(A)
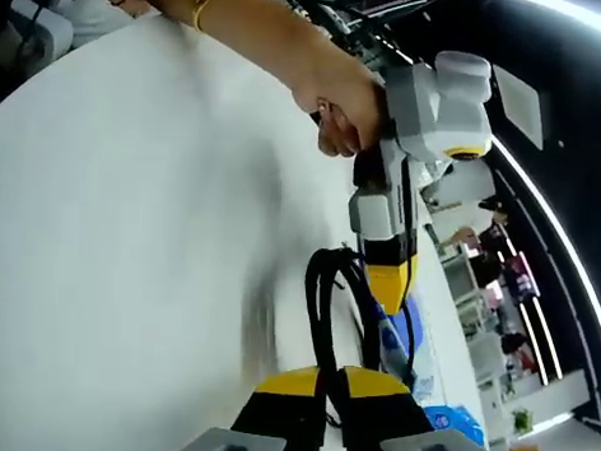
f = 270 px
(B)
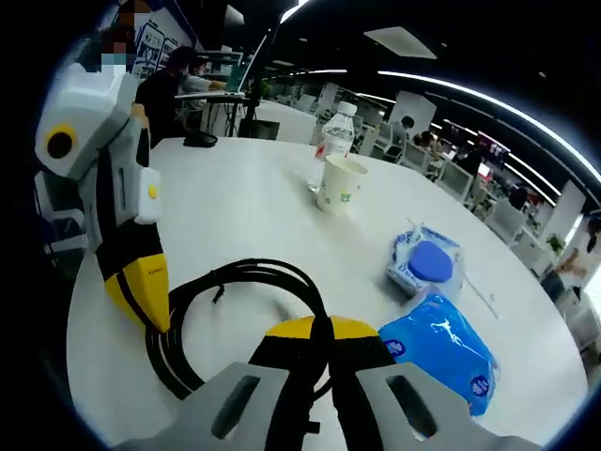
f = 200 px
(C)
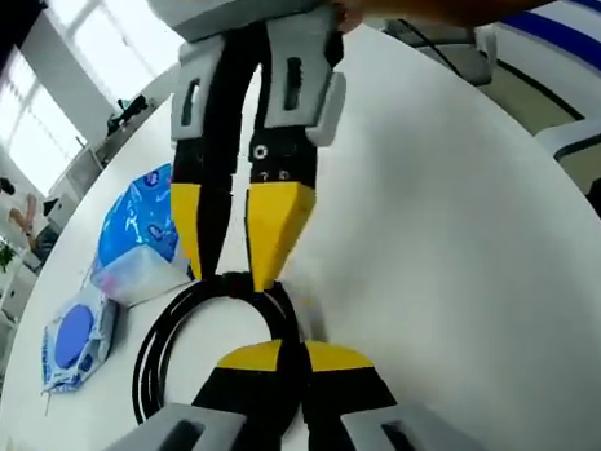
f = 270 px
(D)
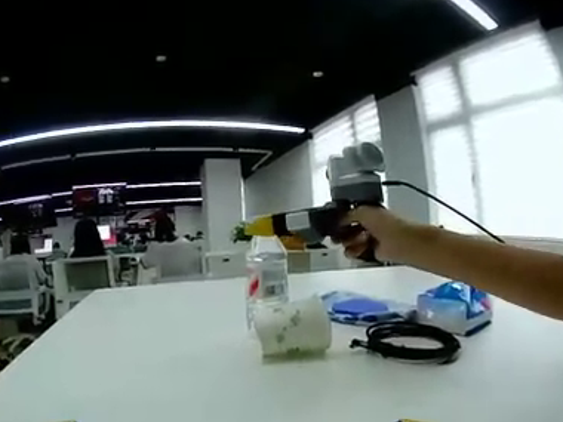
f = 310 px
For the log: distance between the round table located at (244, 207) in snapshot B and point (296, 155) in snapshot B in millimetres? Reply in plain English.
It comes to 324 millimetres.
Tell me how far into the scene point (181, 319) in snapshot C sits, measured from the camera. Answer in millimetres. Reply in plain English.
Point (181, 319) in snapshot C sits about 188 millimetres away.
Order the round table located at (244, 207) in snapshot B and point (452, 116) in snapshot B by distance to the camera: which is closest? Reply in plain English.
The round table located at (244, 207) in snapshot B is closer to the camera.
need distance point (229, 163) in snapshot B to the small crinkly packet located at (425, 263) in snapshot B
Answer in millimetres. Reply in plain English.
Straight line: 422 millimetres.
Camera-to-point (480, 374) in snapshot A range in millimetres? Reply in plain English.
Looks like 2058 millimetres.
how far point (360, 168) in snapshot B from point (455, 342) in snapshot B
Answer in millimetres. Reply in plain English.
My estimate is 285 millimetres.
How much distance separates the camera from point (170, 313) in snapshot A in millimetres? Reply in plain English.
104 millimetres or so.
